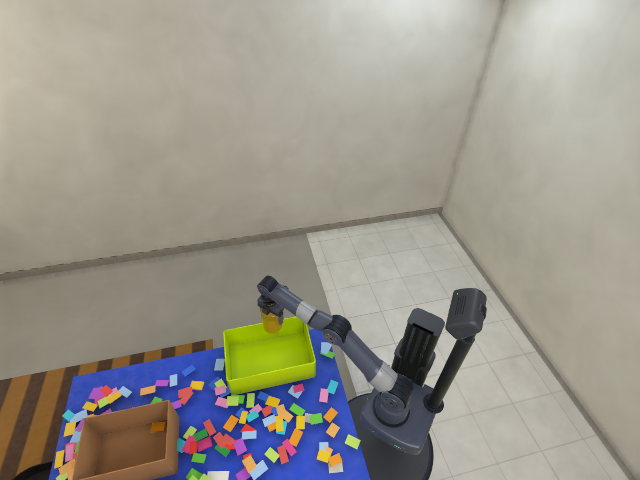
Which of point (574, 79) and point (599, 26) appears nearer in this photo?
point (599, 26)

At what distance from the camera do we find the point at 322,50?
2.60 metres

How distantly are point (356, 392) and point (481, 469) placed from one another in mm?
846

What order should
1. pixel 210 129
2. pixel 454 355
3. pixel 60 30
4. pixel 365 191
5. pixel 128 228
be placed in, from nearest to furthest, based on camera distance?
pixel 454 355
pixel 60 30
pixel 210 129
pixel 128 228
pixel 365 191

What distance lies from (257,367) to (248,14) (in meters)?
2.09

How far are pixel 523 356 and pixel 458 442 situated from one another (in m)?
0.86

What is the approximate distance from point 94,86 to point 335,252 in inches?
87.60

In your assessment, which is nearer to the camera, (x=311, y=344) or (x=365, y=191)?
(x=311, y=344)

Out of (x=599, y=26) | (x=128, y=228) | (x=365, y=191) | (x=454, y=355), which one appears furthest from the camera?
(x=365, y=191)

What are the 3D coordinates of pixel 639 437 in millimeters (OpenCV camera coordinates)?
(1823, 1127, 2167)

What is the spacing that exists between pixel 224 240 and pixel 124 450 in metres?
2.10

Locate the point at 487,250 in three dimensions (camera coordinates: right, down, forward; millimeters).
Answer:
(1456, 91, 3301)

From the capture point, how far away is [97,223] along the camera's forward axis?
311.1 cm

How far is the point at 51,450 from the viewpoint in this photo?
230.2cm

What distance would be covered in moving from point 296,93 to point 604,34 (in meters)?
1.84

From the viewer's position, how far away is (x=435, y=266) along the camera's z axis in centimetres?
342.4

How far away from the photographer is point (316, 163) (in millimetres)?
3212

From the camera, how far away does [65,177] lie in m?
2.79

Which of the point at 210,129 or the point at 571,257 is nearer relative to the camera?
the point at 571,257

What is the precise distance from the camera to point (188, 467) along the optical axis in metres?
1.61

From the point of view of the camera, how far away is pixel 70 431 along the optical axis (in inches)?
66.40

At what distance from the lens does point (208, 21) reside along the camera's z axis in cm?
232.9

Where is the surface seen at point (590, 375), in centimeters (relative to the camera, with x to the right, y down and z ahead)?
(173.4, 86.9, 243.5)
